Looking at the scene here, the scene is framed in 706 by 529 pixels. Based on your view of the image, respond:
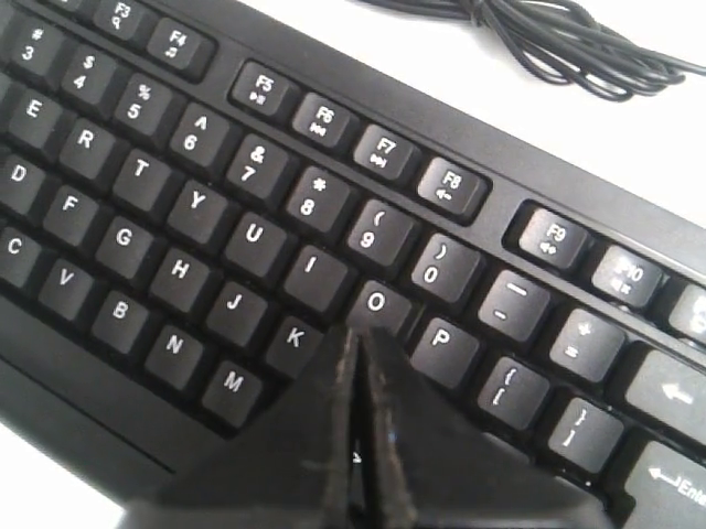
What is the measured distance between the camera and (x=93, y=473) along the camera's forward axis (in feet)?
0.523

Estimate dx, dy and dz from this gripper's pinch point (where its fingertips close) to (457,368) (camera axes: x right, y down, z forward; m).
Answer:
(0.025, -0.002, 0.018)

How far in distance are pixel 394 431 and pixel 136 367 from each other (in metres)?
0.104

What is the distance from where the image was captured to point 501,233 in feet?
0.462

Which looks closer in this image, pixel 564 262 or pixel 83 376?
pixel 564 262

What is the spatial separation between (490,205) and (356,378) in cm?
6.3

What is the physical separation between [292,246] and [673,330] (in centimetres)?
9.6

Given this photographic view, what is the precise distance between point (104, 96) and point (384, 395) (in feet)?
0.403

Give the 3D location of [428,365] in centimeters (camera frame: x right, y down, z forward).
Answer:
(1.9, 3.2, 13.9)

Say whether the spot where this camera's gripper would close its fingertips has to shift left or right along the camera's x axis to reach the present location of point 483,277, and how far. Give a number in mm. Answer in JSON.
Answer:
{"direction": "right", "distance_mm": 32}

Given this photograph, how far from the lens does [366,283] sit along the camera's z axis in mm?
142

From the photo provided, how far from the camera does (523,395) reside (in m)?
0.135

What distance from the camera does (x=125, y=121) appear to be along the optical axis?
155 millimetres

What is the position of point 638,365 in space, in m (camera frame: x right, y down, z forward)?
(0.068, 0.030, 0.131)

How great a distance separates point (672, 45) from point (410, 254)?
0.320 ft

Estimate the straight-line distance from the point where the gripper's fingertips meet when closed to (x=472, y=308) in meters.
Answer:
0.038

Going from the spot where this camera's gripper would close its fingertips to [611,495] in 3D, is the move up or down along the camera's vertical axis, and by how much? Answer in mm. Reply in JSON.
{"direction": "down", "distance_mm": 27}

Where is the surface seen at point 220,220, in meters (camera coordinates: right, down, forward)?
(-0.036, -0.006, 0.150)

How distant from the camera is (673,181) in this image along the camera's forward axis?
0.501 ft

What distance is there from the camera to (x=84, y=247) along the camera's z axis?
15.6 cm

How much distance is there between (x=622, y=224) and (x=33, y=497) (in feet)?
0.628

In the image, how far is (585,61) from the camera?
0.148 meters

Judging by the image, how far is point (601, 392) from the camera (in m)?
0.134

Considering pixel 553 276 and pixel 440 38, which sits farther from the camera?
pixel 440 38
